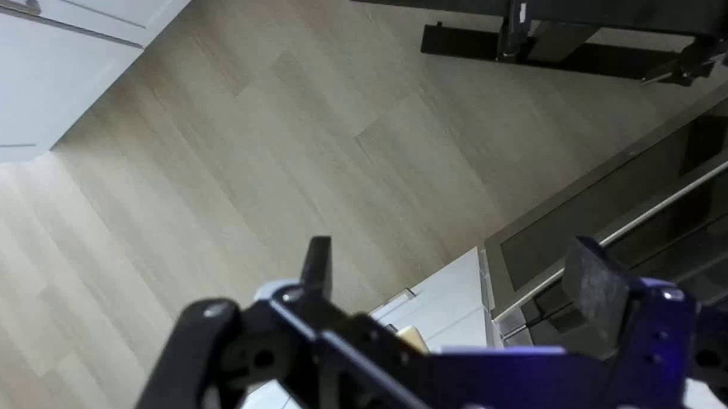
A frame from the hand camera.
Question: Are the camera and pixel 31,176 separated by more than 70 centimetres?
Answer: Yes

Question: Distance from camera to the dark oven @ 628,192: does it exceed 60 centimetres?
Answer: Yes

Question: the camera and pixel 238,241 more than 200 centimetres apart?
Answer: No

